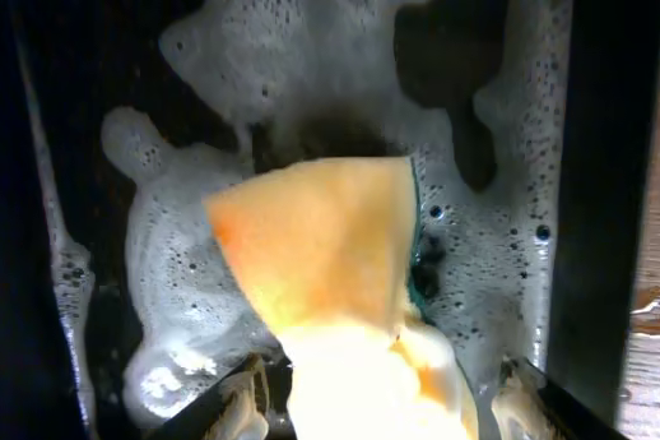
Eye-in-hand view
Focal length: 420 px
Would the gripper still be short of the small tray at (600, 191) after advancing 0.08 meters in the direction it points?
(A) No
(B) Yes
(A) No

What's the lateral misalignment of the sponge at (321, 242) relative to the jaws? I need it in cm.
left by 1.3 centimeters

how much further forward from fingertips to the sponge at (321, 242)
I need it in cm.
1.0 centimeters

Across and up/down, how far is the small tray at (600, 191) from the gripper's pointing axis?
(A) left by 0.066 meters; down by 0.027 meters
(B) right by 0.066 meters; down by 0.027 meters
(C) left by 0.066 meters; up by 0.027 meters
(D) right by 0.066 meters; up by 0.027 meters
(D) right by 0.066 meters; up by 0.027 meters

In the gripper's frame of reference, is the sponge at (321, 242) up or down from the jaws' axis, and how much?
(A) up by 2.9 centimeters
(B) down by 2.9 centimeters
(A) up by 2.9 centimeters

